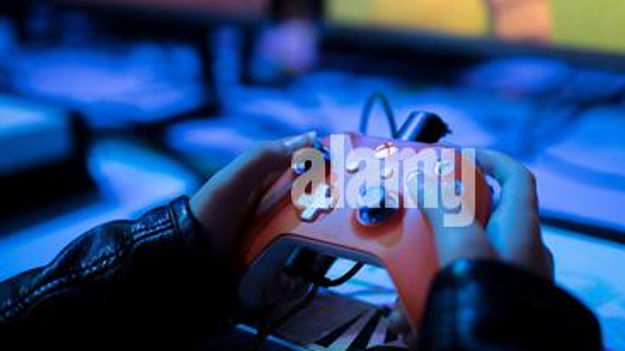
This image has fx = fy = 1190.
Would the game controller go between two walls 7.8 centimeters apart?
[A] Yes
[B] No
Answer: B
How far into the scene is the game controller, counting from the camera?
[A] 66.7 centimeters
[B] 44.6 centimeters
[C] 99.8 centimeters
Answer: A
